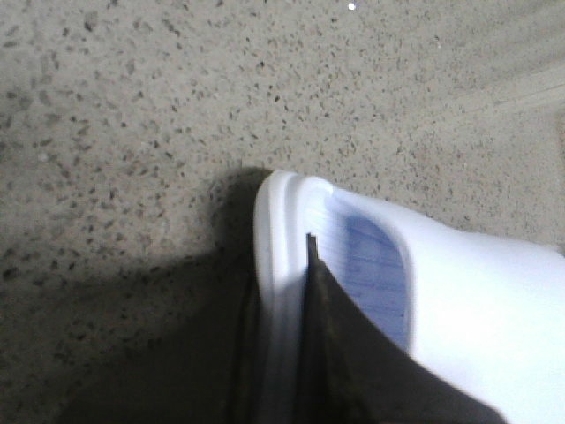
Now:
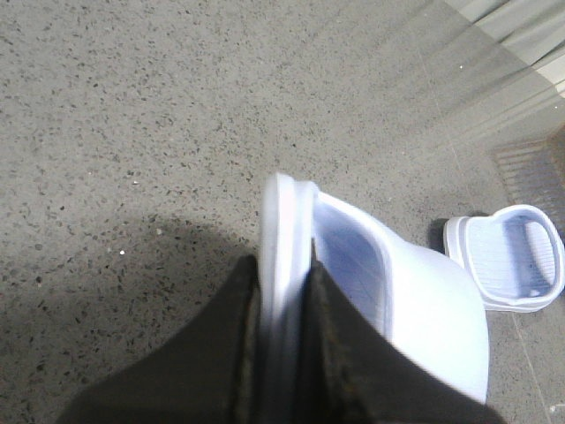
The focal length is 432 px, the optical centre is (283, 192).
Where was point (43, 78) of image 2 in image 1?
[217, 91]
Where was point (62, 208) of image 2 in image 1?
hidden
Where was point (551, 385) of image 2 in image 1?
out of view
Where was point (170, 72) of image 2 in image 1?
[352, 67]
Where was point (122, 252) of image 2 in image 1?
hidden
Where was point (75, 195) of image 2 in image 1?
hidden
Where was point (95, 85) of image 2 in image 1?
[275, 97]
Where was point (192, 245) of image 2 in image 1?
hidden
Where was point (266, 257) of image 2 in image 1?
moved
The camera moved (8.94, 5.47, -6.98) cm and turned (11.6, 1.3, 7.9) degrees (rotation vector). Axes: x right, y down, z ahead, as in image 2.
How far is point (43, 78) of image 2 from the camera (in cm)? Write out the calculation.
In image 1: (217, 91)
Lens distortion: small
Corrected for the turn = (217, 91) rotated by (-11.6, -1.3, -7.9) degrees = (202, 190)
Disparity in x = 202 - 43 = 159 px
Pixels from centre = 202 - 283 = -81 px
Depth = (focal length × move right - pixels from centre × move ahead) / disparity = (432 × 8.94 - (-81) × (-6.98)) / 159 = (3862.08 - 565.38) / 159 = 3296.7 / 159 = 20.7 cm
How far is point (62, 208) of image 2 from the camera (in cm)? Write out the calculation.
In image 1: hidden, so can't triangulate
Depth ≈ 19.2 cm
